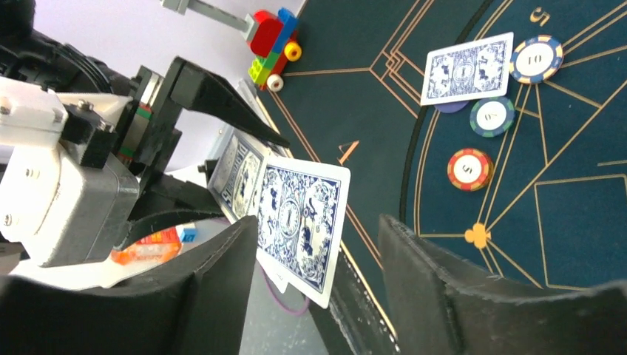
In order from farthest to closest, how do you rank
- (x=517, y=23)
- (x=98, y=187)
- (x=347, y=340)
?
1. (x=347, y=340)
2. (x=517, y=23)
3. (x=98, y=187)

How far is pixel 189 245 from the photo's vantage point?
2.660 feet

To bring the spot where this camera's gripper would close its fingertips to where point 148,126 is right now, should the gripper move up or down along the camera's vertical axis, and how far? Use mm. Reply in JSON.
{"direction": "up", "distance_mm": 55}

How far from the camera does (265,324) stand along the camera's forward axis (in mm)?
565

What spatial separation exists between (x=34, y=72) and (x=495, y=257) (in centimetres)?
37.1

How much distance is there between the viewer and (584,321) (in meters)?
0.04

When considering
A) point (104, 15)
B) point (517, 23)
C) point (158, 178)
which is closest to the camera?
point (158, 178)

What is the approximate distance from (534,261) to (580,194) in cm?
6.7

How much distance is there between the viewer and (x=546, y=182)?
0.910 ft

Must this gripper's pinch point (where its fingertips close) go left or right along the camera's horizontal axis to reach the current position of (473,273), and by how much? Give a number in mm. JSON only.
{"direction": "right", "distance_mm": 41}

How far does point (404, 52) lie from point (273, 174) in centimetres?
28.8

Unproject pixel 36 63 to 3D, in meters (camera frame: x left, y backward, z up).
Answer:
(0.153, -0.172, 0.064)

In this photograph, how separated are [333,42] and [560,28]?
11.63 inches

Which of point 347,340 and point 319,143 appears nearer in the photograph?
point 347,340

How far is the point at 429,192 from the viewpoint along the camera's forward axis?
1.172 feet

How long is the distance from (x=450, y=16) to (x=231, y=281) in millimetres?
373

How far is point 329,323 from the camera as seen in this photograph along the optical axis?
45.4cm

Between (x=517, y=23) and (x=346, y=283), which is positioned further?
(x=346, y=283)

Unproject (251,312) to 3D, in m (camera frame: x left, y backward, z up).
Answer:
(0.128, -0.599, -0.244)

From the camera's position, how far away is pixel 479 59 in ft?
1.06

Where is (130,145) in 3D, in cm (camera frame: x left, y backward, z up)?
(10.0, -16.8, 1.9)

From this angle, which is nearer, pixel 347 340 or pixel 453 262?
pixel 453 262

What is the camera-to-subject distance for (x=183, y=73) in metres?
0.16

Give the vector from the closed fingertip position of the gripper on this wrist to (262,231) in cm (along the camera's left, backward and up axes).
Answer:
(3.3, -4.8, -0.4)

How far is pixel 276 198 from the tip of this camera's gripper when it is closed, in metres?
0.05

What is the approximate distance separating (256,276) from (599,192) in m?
0.51

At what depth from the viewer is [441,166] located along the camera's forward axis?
1.146 feet
